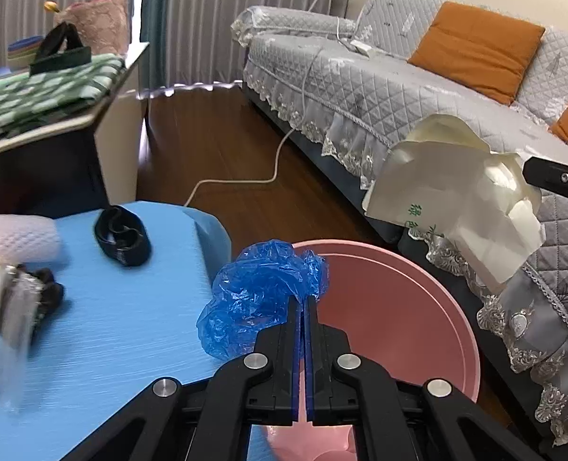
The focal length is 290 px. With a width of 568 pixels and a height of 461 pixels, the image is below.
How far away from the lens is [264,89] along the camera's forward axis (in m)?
1.19

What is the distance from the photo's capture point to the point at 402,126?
0.52 m

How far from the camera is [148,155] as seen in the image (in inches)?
39.19

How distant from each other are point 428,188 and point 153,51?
6.651 ft

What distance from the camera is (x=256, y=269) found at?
0.13 metres

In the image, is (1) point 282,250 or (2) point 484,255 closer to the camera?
(1) point 282,250

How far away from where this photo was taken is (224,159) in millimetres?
1006

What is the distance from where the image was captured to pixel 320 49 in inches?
32.84

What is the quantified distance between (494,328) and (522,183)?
357mm

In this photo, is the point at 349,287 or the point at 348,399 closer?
the point at 348,399

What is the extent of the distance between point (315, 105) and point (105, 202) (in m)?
0.71

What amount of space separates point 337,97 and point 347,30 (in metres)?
1.15

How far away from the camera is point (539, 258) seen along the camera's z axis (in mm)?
300

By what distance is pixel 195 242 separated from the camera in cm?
25.3

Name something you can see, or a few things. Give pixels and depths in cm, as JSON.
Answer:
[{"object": "crumpled blue plastic bag", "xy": [256, 297], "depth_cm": 13.3}, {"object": "pink bin", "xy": [402, 311], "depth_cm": 32.0}]

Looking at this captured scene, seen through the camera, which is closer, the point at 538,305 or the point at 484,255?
the point at 484,255

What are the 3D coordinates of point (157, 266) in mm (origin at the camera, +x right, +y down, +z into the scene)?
(-106, 30, 225)

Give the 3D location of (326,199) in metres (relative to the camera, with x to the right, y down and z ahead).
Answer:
(0.131, -0.095, 0.878)
